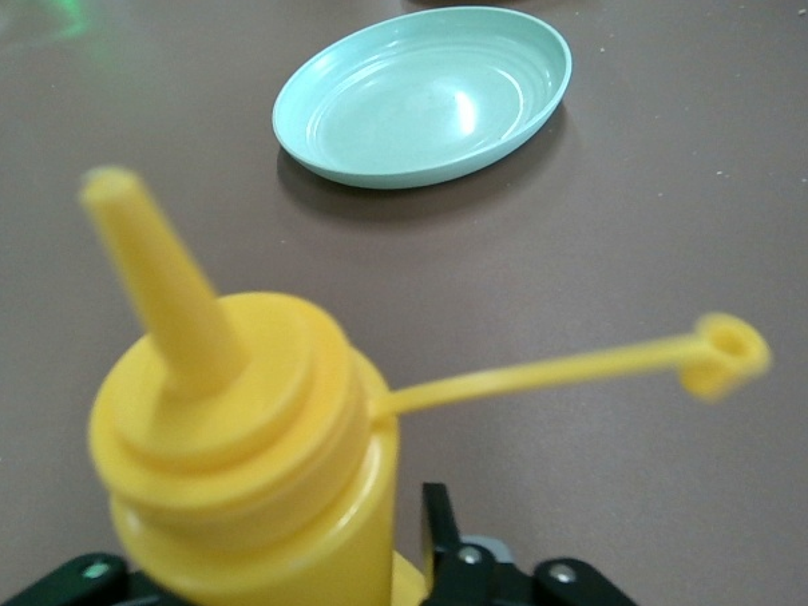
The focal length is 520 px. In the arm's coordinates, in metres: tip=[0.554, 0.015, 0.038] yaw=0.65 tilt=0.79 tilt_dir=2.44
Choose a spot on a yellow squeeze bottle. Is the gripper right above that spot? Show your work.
Yellow squeeze bottle: pixel (244, 432)
Going straight down, the gripper lands at: (349, 510)
Offset right in the picture ≈ 0.014 m, ignoring height (the point only appears left of the landing spot because of the viewpoint)
Offset up in the picture ≈ -0.021 m, ignoring height (the point only appears above the landing spot because of the viewpoint)
Picture right, in the arm's axes = (cos(yaw), sin(yaw)) = (cos(0.65), sin(0.65)) = (0.796, 0.605)
Picture up, in the arm's axes = (-sin(yaw), cos(yaw)) = (-0.605, 0.796)
Move = offset right × picture right + offset up × picture up = 0.014 × (0.796, 0.605) + (-0.021) × (-0.605, 0.796) = (0.024, -0.008) m
Goal = tip + move = (0.554, 0.015) + (0.024, -0.008) = (0.578, 0.007) m
Length of the move = √(0.024² + (-0.008)²) = 0.025 m
Lined up (within 0.02 m)? 0.025 ≥ 0.02, so no
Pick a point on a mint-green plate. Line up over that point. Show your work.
Mint-green plate: pixel (423, 98)
Going straight down, the gripper lands at: (349, 510)
Offset right in the picture ≈ 0.038 m
Offset up in the picture ≈ 0.294 m
Picture right, in the arm's axes = (cos(yaw), sin(yaw)) = (cos(0.65), sin(0.65)) = (0.796, 0.605)
Picture up, in the arm's axes = (-sin(yaw), cos(yaw)) = (-0.605, 0.796)
Move = offset right × picture right + offset up × picture up = 0.038 × (0.796, 0.605) + 0.294 × (-0.605, 0.796) = (-0.148, 0.257) m
Goal = tip + move = (0.554, 0.015) + (-0.148, 0.257) = (0.406, 0.272) m
Length of the move = √((-0.148)² + 0.257²) = 0.297 m
Lined up to begin with (within 0.02 m)? 0.297 ≥ 0.02, so no
